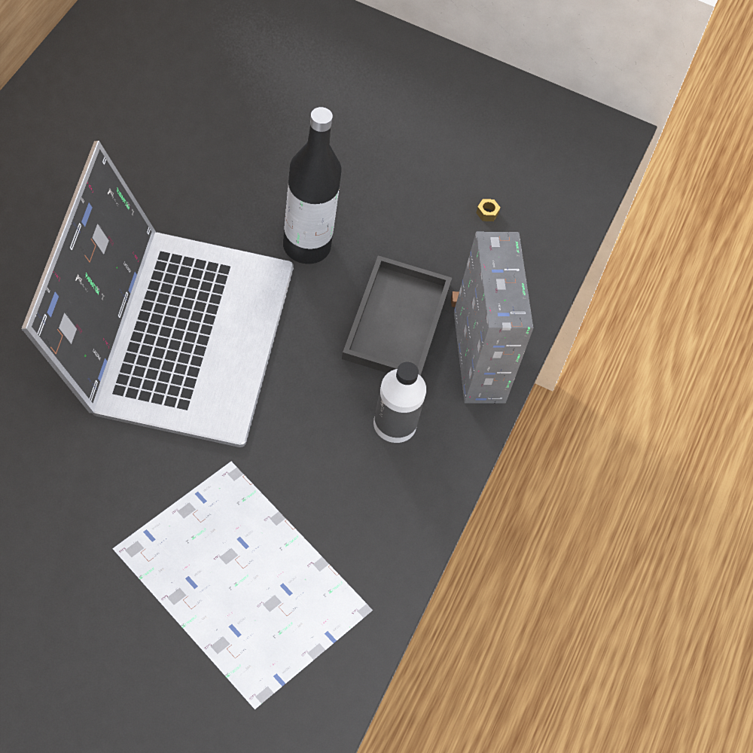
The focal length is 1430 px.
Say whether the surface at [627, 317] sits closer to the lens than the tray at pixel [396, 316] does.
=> No
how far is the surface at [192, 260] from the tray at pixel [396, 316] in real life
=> Approximately 32 cm
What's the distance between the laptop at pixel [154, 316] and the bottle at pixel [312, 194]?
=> Approximately 30 cm
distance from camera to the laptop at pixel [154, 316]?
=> Approximately 213 cm
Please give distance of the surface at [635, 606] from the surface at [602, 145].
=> Approximately 103 cm
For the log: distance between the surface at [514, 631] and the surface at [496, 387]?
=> Approximately 96 cm
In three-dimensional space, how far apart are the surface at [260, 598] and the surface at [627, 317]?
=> Approximately 165 cm
